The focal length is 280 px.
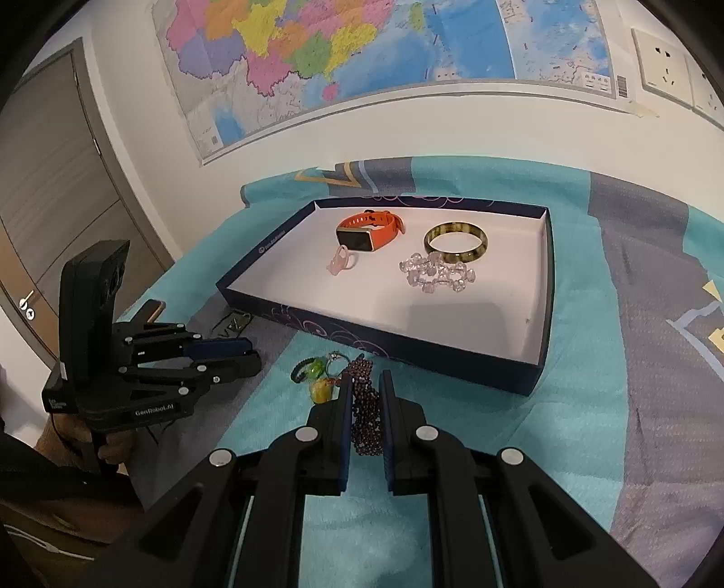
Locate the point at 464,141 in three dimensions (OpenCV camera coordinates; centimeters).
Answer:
(13.8, -23.4, 30.9)

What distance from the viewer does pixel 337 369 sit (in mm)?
191

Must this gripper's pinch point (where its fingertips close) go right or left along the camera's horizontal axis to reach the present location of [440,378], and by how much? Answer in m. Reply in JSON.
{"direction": "right", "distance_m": 0.047}

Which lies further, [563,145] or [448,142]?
[448,142]

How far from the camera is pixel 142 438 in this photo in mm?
182

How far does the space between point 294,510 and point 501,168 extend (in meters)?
0.39

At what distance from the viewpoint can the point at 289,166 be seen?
1.621ft

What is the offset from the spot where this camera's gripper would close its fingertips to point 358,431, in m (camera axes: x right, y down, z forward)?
(-0.003, 0.018, -0.010)

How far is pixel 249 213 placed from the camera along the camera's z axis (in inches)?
20.59

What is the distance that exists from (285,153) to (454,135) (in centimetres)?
33.3

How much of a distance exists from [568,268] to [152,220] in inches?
61.95

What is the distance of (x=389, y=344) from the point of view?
0.17 m

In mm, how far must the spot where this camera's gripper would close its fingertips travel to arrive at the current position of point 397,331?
77

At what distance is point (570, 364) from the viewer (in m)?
0.14

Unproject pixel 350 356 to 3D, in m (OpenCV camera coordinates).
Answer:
(-0.009, 0.031, 0.196)

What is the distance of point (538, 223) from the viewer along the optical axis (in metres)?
0.23

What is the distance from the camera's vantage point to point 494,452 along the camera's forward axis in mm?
122

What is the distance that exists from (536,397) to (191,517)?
0.558ft

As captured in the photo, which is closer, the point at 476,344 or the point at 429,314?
the point at 476,344

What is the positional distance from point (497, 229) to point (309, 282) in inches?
7.89

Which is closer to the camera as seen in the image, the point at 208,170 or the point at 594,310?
the point at 594,310

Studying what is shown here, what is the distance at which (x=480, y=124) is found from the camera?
278 mm

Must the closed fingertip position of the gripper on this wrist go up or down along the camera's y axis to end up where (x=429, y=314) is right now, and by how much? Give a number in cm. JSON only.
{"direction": "up", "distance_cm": 3.5}

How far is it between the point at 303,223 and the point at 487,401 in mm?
308

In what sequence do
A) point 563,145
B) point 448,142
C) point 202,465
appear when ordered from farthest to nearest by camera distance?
point 448,142
point 563,145
point 202,465

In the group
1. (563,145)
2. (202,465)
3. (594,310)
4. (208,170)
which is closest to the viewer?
(202,465)

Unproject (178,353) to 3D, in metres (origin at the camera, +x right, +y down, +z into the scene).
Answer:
(-0.158, 0.035, 0.196)
